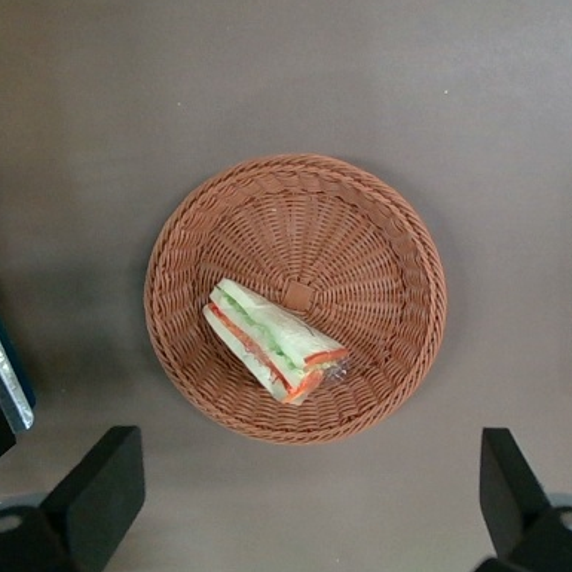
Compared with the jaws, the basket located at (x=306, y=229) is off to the left.
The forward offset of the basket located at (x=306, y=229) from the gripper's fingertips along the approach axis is 427 mm.
